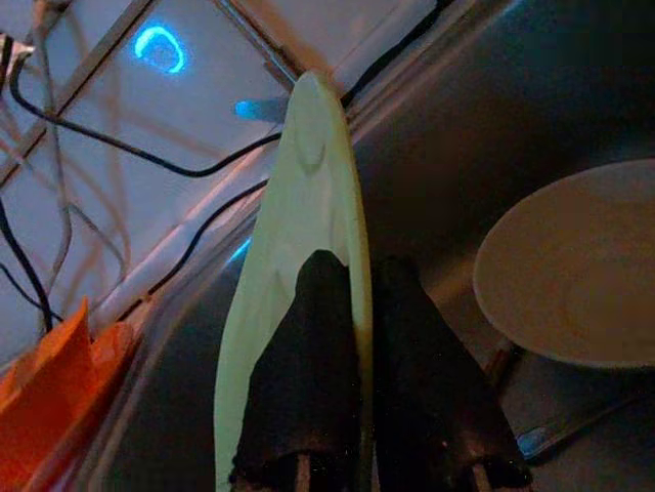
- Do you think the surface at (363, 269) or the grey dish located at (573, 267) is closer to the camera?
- The surface at (363, 269)
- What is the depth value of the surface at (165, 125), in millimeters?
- 415 millimeters
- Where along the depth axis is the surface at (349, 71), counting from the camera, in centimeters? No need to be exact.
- 40 centimeters
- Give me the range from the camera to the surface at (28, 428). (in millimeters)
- 293 millimeters
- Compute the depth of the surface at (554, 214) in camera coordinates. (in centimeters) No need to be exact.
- 33 centimeters
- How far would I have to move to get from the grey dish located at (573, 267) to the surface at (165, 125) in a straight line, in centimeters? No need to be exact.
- 39 centimeters
